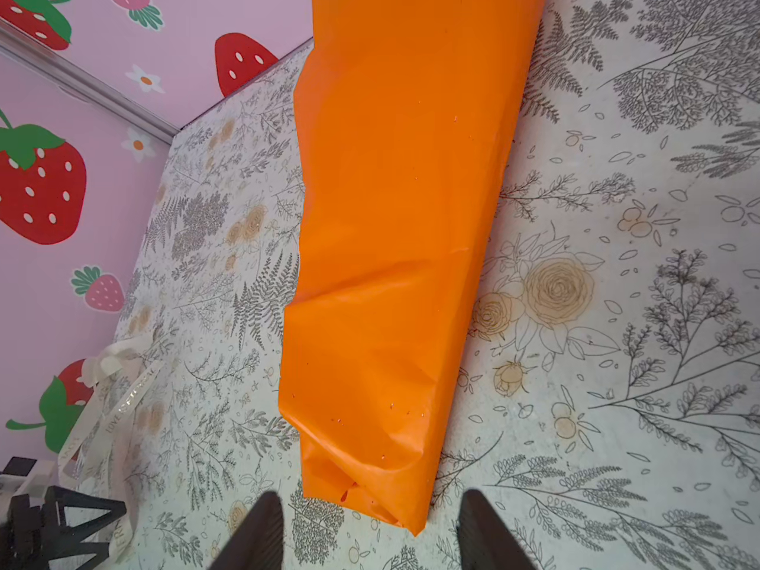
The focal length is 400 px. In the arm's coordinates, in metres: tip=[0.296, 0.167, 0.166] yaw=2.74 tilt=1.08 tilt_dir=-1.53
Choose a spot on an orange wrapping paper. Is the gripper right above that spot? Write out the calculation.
Orange wrapping paper: at (414, 73)
Where the gripper would land: (557, 502)
Error right in the picture ≈ -0.032 m
Error up in the picture ≈ 0.273 m
Picture right, in the arm's axes = (cos(yaw), sin(yaw)) = (cos(2.74), sin(2.74)) = (-0.920, 0.391)
Picture up, in the arm's axes = (-sin(yaw), cos(yaw)) = (-0.391, -0.920)
Move = error right × picture right + error up × picture up = -0.032 × (-0.920, 0.391) + 0.273 × (-0.391, -0.920) = (-0.077, -0.264) m
Target = tip + move = (0.296, 0.167) + (-0.077, -0.264) = (0.219, -0.097) m
Distance to move = √((-0.077)² + (-0.264)²) = 0.275 m
Lined up (within 0.02 m)? 0.275 ≥ 0.02, so no
